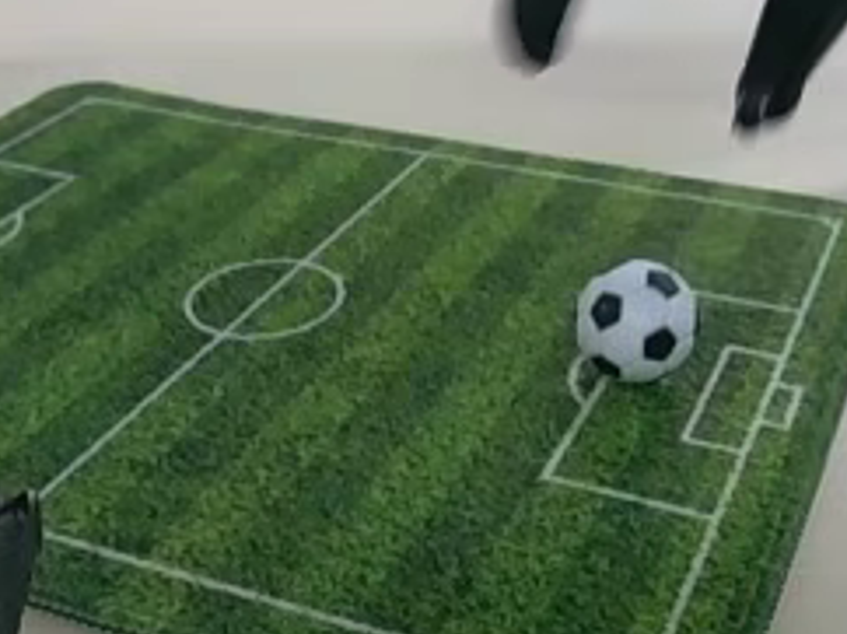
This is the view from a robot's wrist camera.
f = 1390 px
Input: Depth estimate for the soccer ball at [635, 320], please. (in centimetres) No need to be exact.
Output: 25 cm
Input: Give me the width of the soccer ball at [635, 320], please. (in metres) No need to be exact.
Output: 0.02 m
